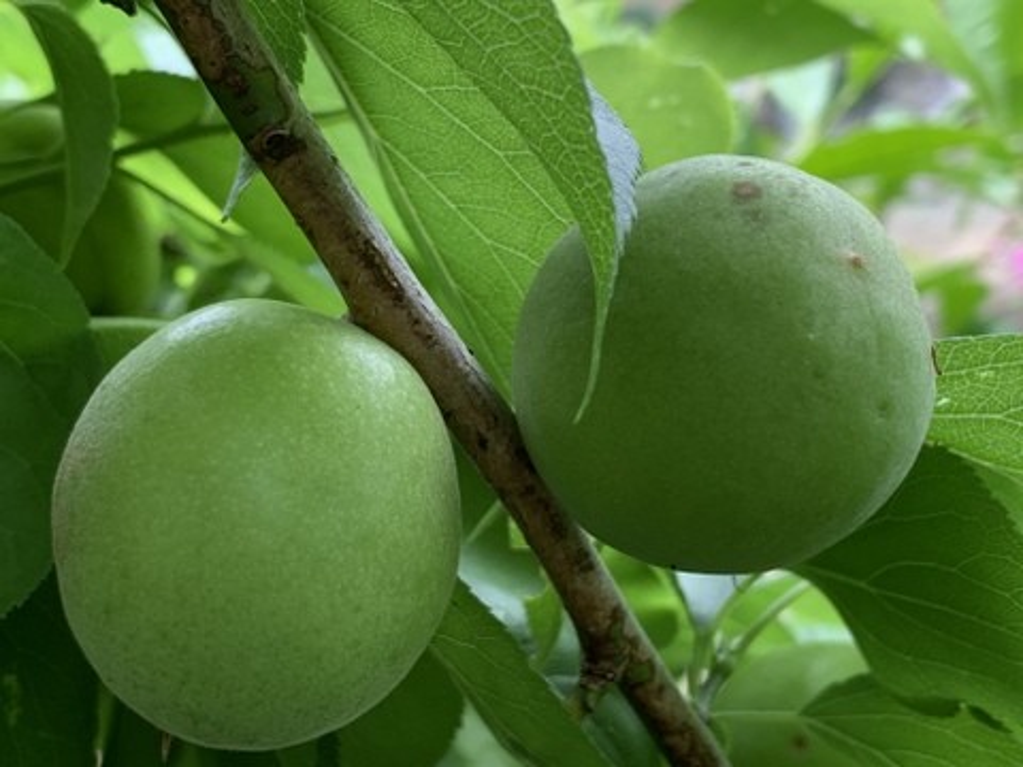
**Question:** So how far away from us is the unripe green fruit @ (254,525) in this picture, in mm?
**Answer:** 213 millimeters

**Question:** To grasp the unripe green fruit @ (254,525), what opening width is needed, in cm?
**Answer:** 4.1 centimeters

